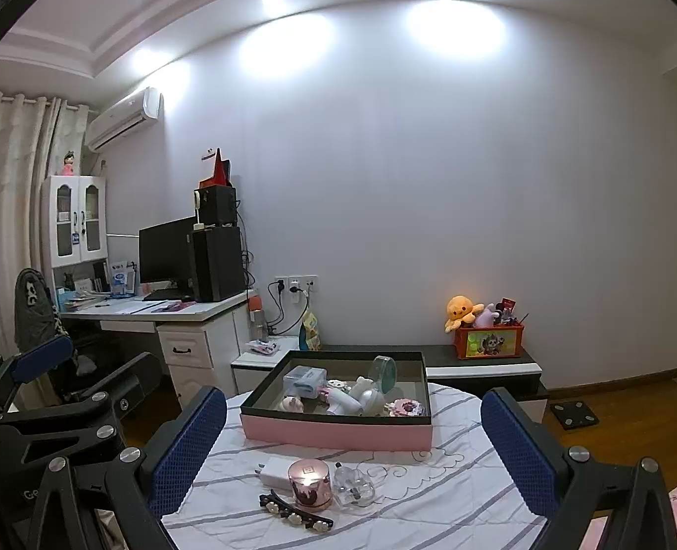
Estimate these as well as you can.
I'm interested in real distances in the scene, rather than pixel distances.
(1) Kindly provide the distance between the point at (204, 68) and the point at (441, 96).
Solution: 1.56 m
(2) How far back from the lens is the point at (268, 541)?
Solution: About 0.21 m.
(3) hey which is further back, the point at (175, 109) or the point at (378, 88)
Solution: The point at (175, 109) lies farther out.
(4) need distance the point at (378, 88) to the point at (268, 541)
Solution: The distance is about 1.77 m.
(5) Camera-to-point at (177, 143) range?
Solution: Somewhere near 1.70 m.
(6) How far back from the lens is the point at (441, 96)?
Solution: About 1.35 m from the camera.
